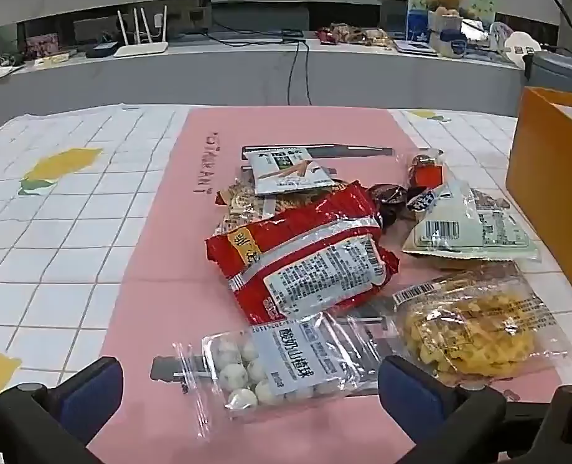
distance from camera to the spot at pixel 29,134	23.7 inches
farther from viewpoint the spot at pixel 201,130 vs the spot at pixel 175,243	The spot at pixel 201,130
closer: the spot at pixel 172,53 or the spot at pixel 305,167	The spot at pixel 305,167
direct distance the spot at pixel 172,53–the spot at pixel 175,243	51.3 inches
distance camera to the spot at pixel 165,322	11.7 inches
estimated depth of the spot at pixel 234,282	12.2 inches
